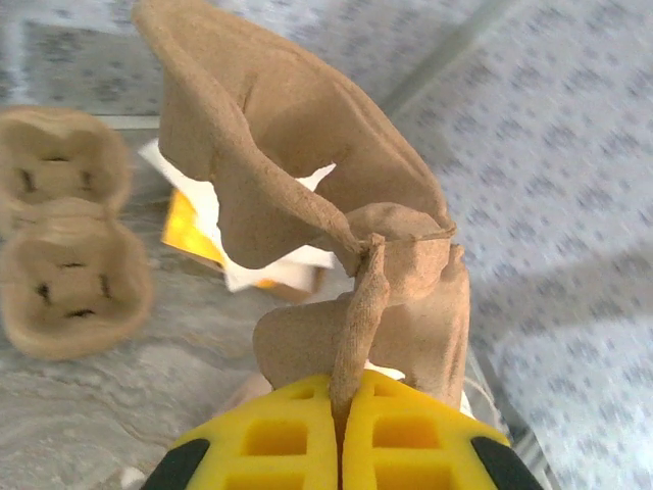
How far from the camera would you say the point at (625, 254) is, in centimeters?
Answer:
61.7 centimeters
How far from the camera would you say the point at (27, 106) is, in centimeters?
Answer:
35.1 centimeters
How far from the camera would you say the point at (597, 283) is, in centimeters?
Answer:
65.4 centimeters
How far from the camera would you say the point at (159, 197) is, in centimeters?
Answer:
53.5 centimeters
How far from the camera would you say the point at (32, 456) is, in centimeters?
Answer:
36.9 centimeters
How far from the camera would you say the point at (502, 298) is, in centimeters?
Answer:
78.6 centimeters
